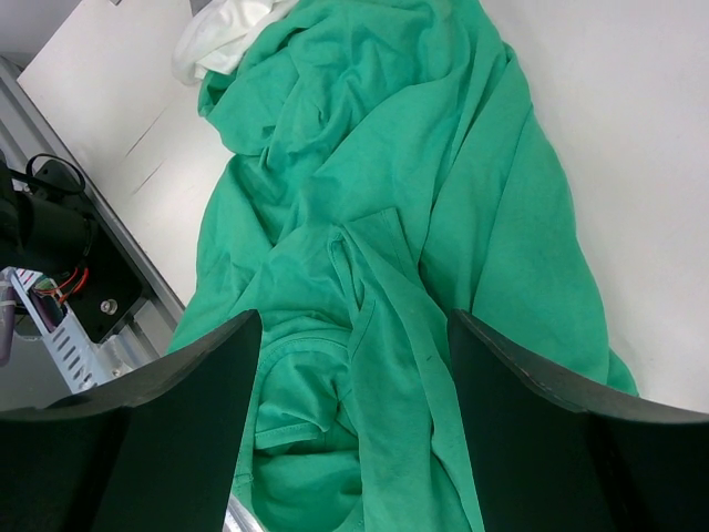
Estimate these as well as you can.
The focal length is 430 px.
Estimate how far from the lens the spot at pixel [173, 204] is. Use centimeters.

38.6 cm

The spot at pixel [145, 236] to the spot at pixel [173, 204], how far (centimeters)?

3.9 cm

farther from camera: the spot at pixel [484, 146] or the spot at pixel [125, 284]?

The spot at pixel [125, 284]

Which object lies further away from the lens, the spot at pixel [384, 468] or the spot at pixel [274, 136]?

The spot at pixel [274, 136]

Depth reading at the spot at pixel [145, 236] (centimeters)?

38.9 cm

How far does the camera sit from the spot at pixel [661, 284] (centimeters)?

25.9 cm

